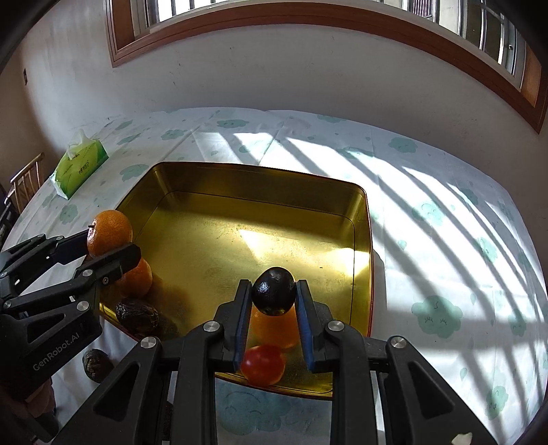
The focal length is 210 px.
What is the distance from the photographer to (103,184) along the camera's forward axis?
0.931 ft

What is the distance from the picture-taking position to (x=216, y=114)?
412 mm

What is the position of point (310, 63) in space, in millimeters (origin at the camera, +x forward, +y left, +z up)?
(395, -95, 421)

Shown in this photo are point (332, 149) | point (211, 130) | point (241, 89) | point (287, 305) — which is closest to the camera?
point (287, 305)

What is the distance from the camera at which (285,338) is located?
129 mm

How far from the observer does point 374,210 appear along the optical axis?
0.231m

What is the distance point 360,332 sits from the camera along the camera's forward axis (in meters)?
0.119

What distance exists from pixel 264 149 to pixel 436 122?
1.579ft

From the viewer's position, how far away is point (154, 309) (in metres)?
0.143

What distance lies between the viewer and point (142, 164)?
0.307 m

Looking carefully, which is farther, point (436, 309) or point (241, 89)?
point (241, 89)

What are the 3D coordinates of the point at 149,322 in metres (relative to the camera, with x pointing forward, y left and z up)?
(0.133, 0.096, -0.070)

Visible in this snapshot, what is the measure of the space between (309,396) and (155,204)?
253mm

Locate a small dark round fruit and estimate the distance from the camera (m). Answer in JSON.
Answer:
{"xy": [274, 290], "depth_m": 0.106}

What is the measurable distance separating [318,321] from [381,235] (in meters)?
0.165

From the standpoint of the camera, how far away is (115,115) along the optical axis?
2.208ft

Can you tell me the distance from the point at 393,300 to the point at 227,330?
0.157 meters

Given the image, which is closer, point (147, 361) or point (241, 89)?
point (147, 361)
